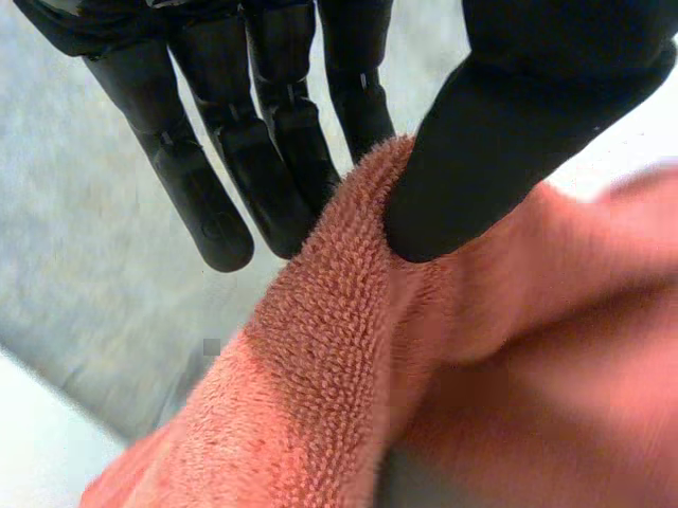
**I need the depth offset of the surface at (431, 72) relative to the surface at (36, 236), please. Measure in inches. No need to be exact.**
4in.

**Depth of the surface at (70, 297) from the viewer in inches? No need to be exact.**
18in.

**Estimate the camera's range to the surface at (208, 292). Measure in inches. No need to be exact.**
19in.

**Need depth of the surface at (49, 144) from the camera. Measure in inches. No need to be exact.**
17in.

**What is the distance between the camera and the surface at (141, 285) in inches? No need to be exact.**
18in.

**From where this photo was taken, how far away is the surface at (127, 137) in inches? No need to be exact.**
18in.

**Can you estimate how far the surface at (49, 144) is from the surface at (127, 137) in inches? No need to be exact.**
3in.

